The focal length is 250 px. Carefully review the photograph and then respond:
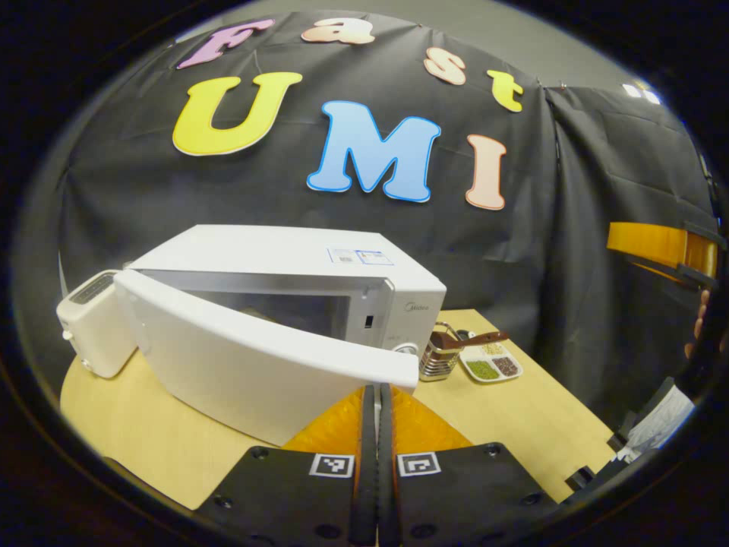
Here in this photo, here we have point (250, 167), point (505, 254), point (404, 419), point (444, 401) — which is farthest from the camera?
point (505, 254)

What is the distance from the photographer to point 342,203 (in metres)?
0.623

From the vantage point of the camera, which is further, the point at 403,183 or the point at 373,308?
the point at 403,183

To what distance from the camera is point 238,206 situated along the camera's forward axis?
537 mm

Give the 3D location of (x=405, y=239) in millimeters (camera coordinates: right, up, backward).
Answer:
(122, 114, -707)

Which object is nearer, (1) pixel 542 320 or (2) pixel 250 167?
(2) pixel 250 167

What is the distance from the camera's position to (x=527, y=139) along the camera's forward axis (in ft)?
2.223

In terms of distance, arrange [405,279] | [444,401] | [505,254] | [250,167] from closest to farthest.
[405,279] < [444,401] < [250,167] < [505,254]

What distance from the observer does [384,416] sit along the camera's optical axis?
0.095m

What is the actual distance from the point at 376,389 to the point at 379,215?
591 millimetres

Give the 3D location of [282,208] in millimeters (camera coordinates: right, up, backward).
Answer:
(-210, 190, -580)

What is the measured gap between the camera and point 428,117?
58.5 cm

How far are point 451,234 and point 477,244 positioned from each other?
0.117 meters

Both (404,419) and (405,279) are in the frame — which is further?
(405,279)

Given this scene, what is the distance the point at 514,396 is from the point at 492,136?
36.45 inches

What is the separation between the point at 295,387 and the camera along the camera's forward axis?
15.2cm

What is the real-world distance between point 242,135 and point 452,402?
2.789 feet

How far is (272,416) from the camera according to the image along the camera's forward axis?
177 mm

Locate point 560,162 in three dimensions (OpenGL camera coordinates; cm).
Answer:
(84.5, 56.0, -68.7)

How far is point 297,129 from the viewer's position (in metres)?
0.512

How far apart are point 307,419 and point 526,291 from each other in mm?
1028

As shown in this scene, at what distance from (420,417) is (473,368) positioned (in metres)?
0.506

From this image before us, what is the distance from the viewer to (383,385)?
132mm
